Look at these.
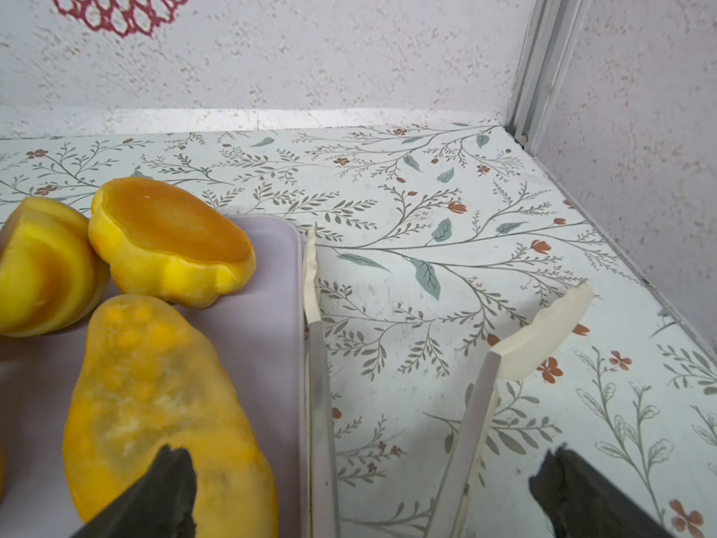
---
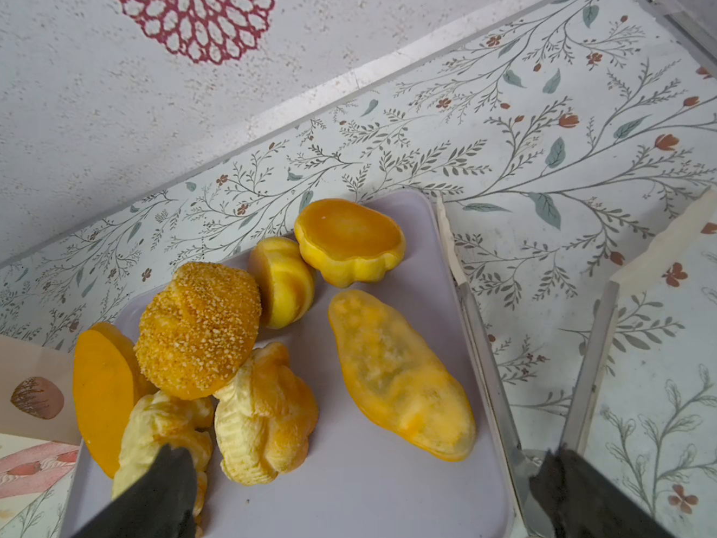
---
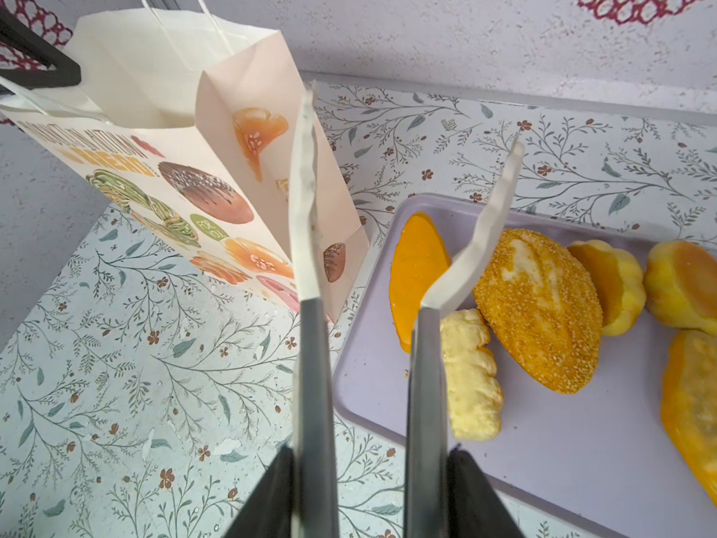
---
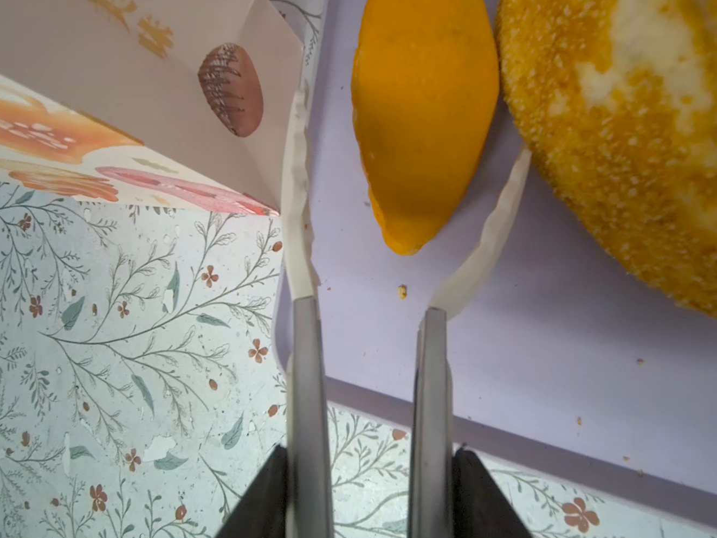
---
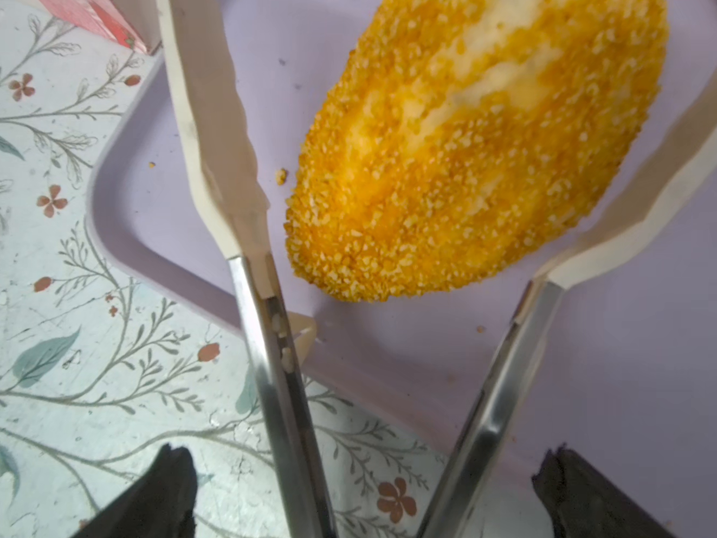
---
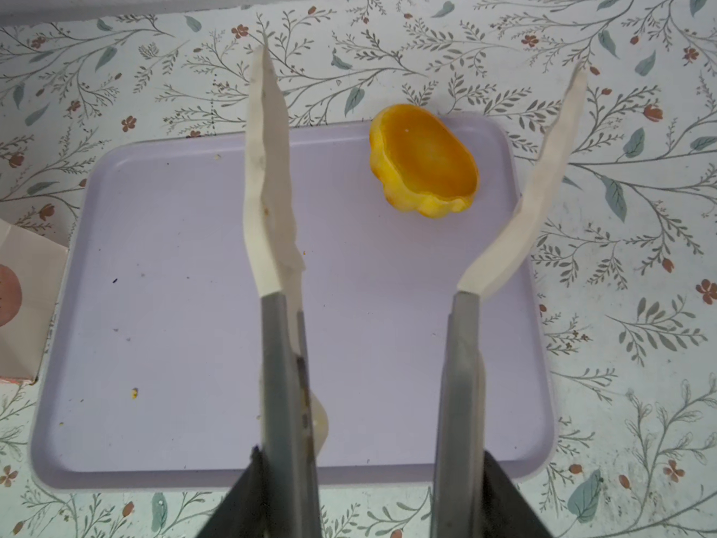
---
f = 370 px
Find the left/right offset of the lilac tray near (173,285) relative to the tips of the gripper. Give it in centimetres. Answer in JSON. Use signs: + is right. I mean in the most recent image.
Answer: {"right_cm": -16.7}
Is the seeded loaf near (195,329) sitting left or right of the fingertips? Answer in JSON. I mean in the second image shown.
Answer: {"value": "left"}
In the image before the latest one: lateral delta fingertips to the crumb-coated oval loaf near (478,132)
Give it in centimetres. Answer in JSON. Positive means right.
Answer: {"right_cm": 2.8}
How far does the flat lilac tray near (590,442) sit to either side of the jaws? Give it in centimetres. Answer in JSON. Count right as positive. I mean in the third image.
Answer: {"right_cm": 19.6}
